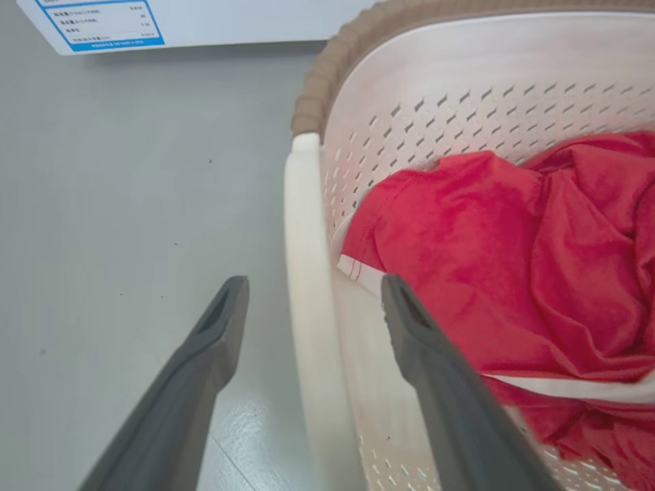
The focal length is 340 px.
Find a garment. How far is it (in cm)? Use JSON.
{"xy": [572, 258], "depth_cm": 19.9}
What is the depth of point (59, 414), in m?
0.214
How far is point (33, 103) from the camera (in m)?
0.261
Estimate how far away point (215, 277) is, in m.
0.241
